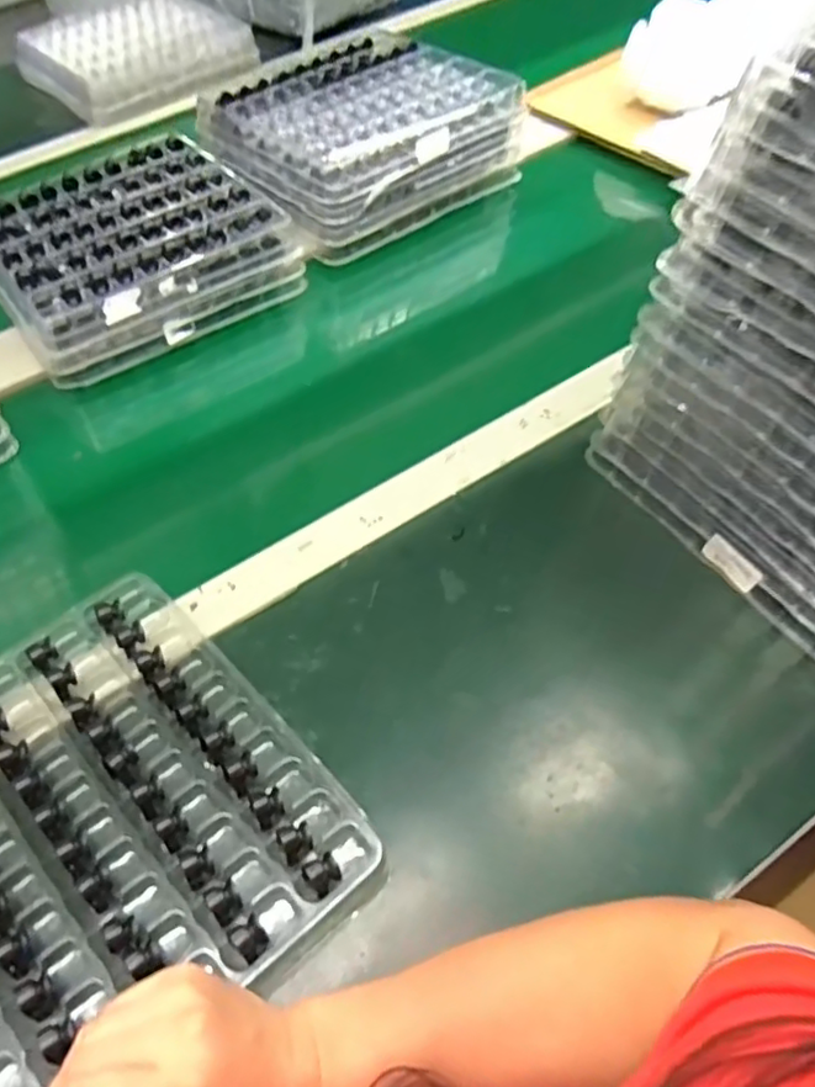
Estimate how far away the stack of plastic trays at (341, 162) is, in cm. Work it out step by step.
Edge pixels: (267, 195), (515, 75)
Real size ~ 29.7 cm
Size in pixels = sqrt((515 - 267)**2 + (195 - 75)**2) = 276 px
Focal length ~ 730 px
Distance = focal length * real size / size in pixels = 730 * 29.7 / 276 = 78.6 cm
